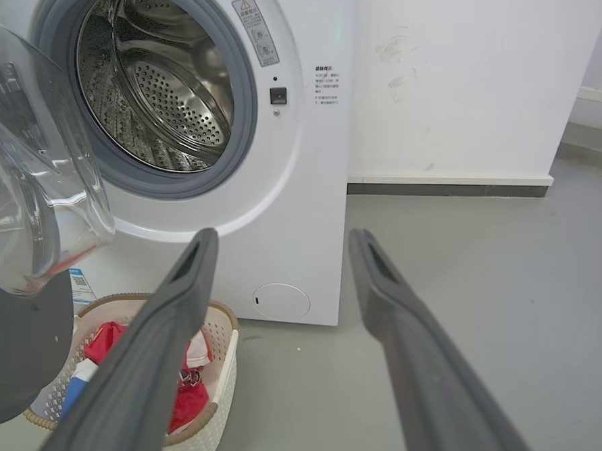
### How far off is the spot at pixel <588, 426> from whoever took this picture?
about 0.556 m

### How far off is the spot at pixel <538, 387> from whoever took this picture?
about 0.616 m

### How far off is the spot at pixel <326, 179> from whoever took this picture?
about 0.495 m

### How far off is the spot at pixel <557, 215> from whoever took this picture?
about 1.048 m

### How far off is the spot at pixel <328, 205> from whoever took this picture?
about 0.522 m

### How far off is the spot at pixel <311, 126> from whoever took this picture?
about 0.450 m

